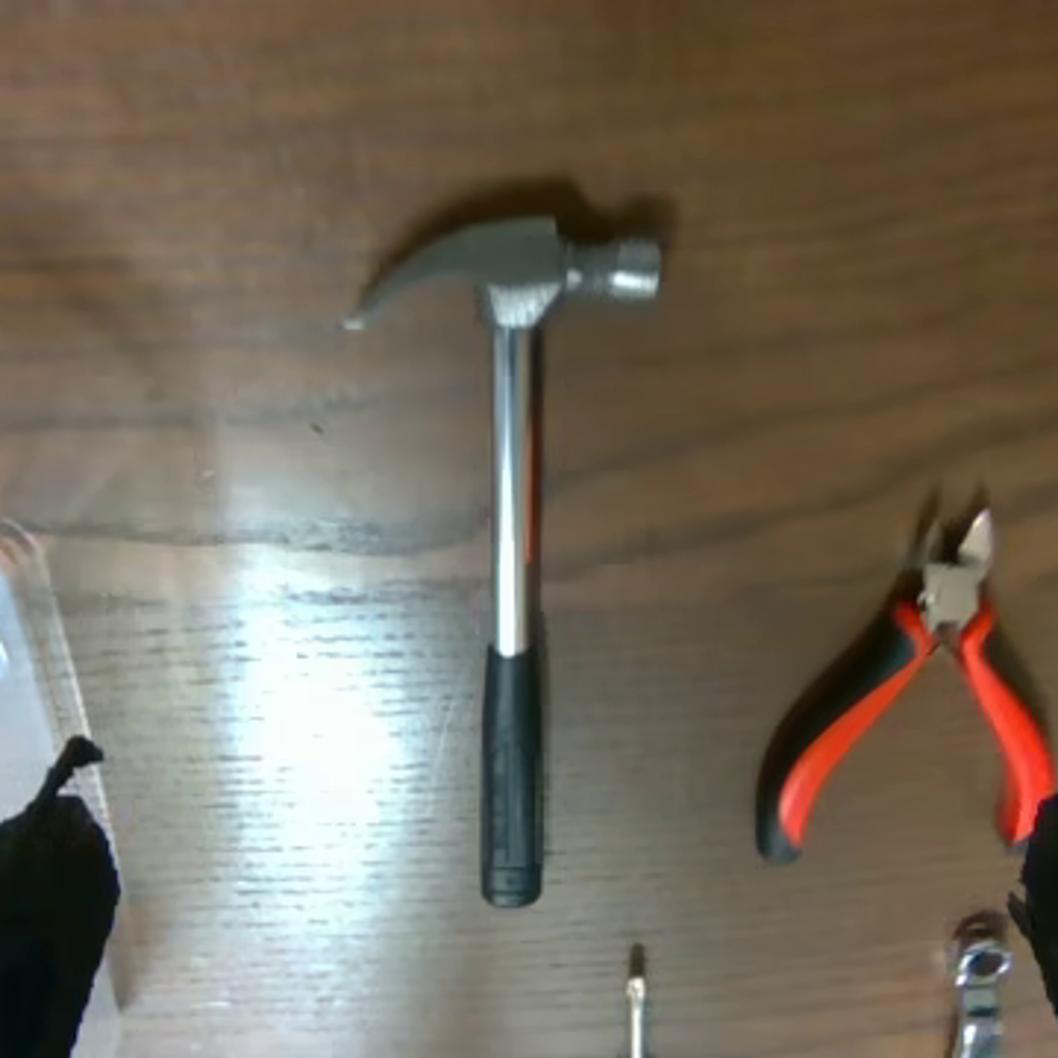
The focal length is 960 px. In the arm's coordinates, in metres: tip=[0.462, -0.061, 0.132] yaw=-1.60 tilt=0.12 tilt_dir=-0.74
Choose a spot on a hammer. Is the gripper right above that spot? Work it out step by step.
Hammer: pixel (524, 265)
Going straight down, the gripper lands at: (514, 481)
Offset right in the picture ≈ 0.003 m
Offset up in the picture ≈ 0.050 m
Picture right, in the arm's axes = (cos(yaw), sin(yaw)) = (cos(-1.60), sin(-1.60)) = (-0.029, -1.000)
Picture up, in the arm's axes = (-sin(yaw), cos(yaw)) = (1.000, -0.029)
Move = offset right × picture right + offset up × picture up = 0.003 × (-0.029, -1.000) + 0.050 × (1.000, -0.029) = (0.050, -0.004) m
Target = tip + move = (0.462, -0.061) + (0.050, -0.004) = (0.512, -0.065) m
Distance to move = √(0.050² + (-0.004)²) = 0.050 m
Lined up (within 0.02 m)? 0.050 ≥ 0.02, so no
